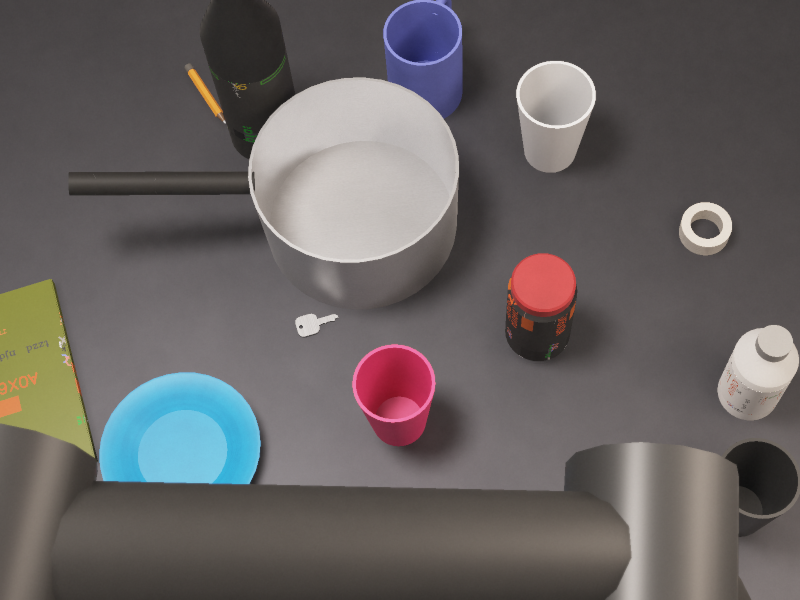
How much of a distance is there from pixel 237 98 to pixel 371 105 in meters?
0.138

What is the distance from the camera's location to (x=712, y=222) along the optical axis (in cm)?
139.5

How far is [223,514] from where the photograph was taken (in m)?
0.646

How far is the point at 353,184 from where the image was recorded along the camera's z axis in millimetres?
1427

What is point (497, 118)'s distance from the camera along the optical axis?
1456 millimetres

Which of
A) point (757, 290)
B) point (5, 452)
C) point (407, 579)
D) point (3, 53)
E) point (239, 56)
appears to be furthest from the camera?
point (3, 53)

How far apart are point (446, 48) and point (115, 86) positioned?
1.181 ft

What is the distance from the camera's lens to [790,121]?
1439mm

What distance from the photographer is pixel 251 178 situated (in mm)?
1308

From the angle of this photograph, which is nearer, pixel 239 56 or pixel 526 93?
pixel 239 56

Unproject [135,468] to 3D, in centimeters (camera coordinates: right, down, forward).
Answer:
(-25.1, 16.0, 131.1)

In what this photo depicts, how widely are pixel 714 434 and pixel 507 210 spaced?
0.306 meters

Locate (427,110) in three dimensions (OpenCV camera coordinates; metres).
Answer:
(0.027, -0.184, 1.340)

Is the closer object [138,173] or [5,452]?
[5,452]

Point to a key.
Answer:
(312, 324)

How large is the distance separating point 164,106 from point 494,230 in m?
0.382

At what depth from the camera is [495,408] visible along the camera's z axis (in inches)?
52.19

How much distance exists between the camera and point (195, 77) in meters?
1.483
